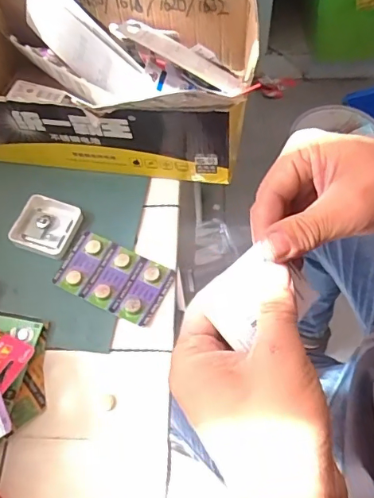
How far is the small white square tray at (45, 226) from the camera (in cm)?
38.6
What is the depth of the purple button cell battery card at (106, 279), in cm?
36.1
